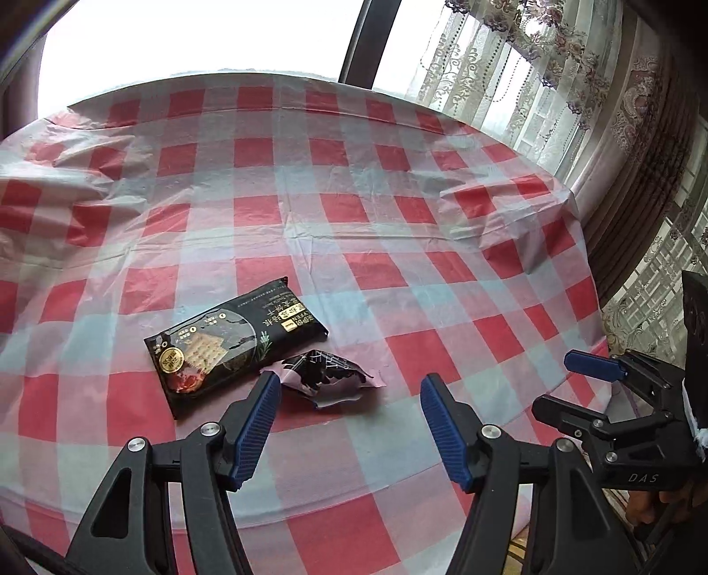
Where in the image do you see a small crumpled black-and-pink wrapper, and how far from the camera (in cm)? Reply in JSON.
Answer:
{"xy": [327, 377], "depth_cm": 17.1}

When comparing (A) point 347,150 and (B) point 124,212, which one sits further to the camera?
(A) point 347,150

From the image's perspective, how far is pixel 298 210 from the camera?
1.032ft

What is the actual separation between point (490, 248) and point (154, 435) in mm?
448

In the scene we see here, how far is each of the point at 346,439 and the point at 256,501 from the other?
0.07 m

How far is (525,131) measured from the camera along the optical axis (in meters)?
0.61

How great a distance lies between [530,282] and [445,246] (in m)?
0.15

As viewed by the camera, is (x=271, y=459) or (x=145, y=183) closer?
(x=271, y=459)

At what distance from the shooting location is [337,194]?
347mm

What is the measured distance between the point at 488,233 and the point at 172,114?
1.720 ft

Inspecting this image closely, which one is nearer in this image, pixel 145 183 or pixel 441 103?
pixel 145 183

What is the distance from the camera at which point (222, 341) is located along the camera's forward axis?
0.17 m

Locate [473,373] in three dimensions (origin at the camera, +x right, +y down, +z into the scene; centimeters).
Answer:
(11.3, 6.1, 22.6)

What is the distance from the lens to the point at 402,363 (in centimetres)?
21.4

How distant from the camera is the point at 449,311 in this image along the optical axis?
0.894ft

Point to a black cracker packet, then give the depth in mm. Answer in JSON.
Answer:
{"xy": [230, 347], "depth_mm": 170}

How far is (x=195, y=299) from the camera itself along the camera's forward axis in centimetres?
20.3

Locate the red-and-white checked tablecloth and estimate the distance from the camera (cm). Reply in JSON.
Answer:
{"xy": [398, 212], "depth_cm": 36.5}

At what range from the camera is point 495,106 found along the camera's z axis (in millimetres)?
524

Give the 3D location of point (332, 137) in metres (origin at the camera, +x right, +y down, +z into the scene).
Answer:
(-0.026, -0.265, 0.370)
